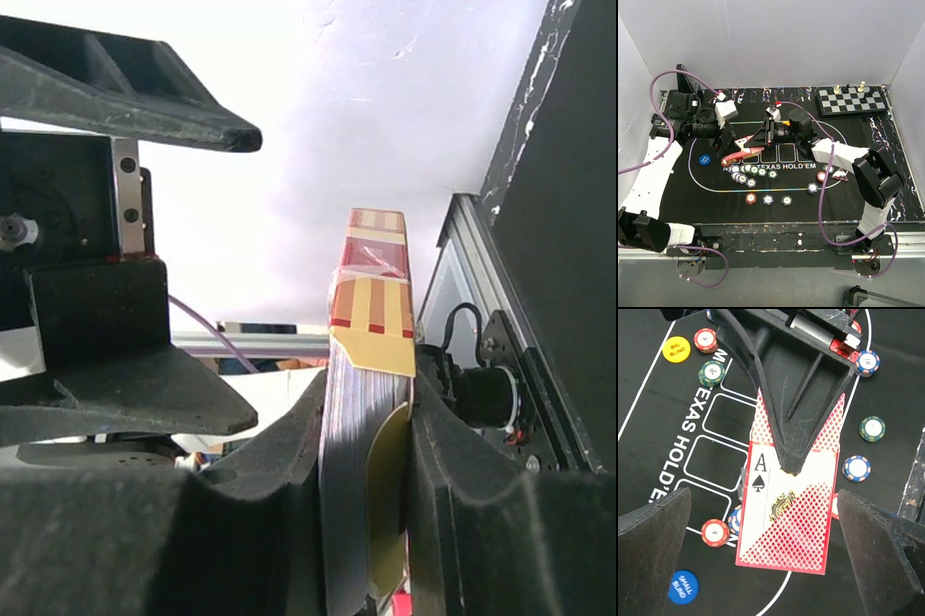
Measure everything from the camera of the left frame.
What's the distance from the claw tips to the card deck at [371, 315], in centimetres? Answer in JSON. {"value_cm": 3.0}
